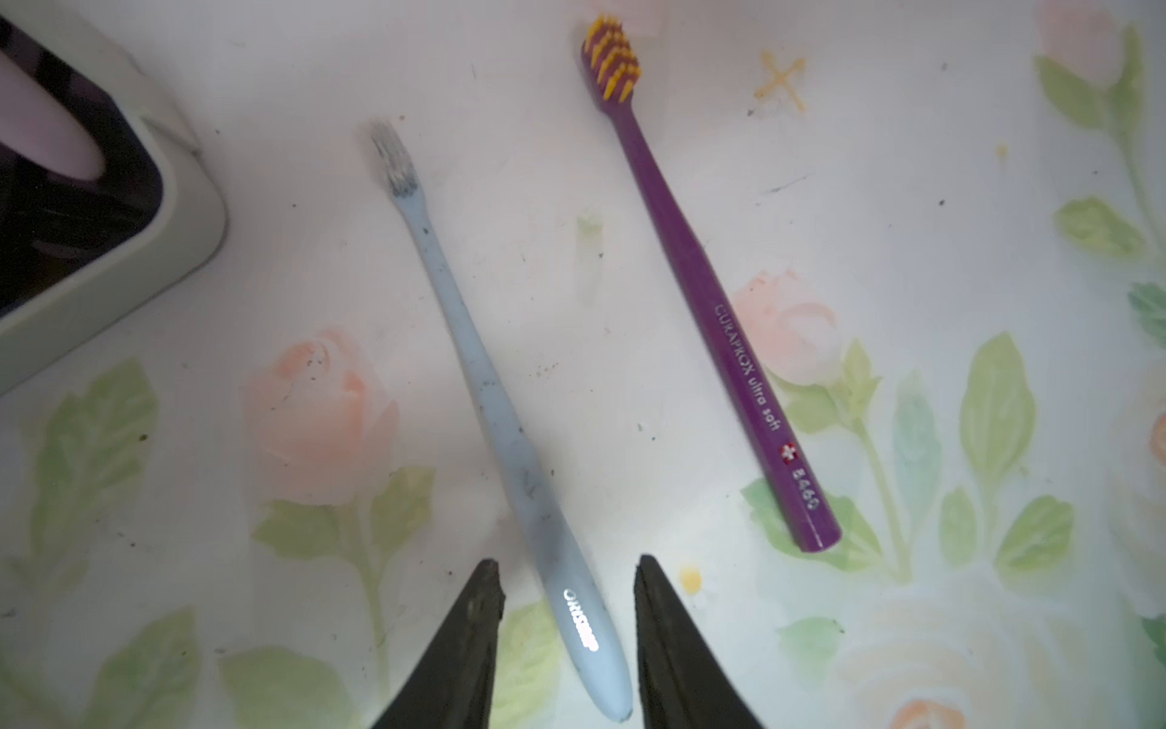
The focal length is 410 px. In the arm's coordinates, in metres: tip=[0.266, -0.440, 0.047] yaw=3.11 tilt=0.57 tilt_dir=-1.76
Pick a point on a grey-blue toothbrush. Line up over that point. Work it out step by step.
Grey-blue toothbrush: at (568, 583)
Spot straight below the gripper: (559, 531)
Offset right in the picture ~ 0.002 m
Offset up in the picture ~ -0.015 m
Picture right, in the arm's axes = (cos(yaw), sin(yaw)) = (cos(3.11), sin(3.11)) = (-1.000, 0.032)
Picture up, in the arm's axes = (-sin(yaw), cos(yaw)) = (-0.032, -1.000)
Move = offset right * picture right + offset up * picture up = 0.002 * (-1.000, 0.032) + (-0.015) * (-0.032, -1.000) = (-0.002, 0.015) m
Goal = tip + move = (0.266, -0.440) + (-0.002, 0.015) = (0.264, -0.425) m
Length of the move = sqrt((-0.002)**2 + 0.015**2) = 0.015 m
Lined up before the move (within 0.02 m)? 0.015 < 0.02, so yes
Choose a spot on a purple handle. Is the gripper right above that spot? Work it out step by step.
Purple handle: at (815, 530)
Spot straight below the gripper: (559, 531)
Offset right in the picture ~ 0.082 m
Offset up in the picture ~ 0.000 m
Picture right, in the arm's axes = (cos(yaw), sin(yaw)) = (cos(3.11), sin(3.11)) = (-1.000, 0.032)
Picture up, in the arm's axes = (-sin(yaw), cos(yaw)) = (-0.032, -1.000)
Move = offset right * picture right + offset up * picture up = 0.082 * (-1.000, 0.032) + 0.000 * (-0.032, -1.000) = (-0.082, 0.003) m
Goal = tip + move = (0.266, -0.440) + (-0.082, 0.003) = (0.184, -0.437) m
Length of the move = sqrt((-0.082)**2 + 0.003**2) = 0.082 m
Lined up (within 0.02 m)? 0.082 >= 0.02, so no
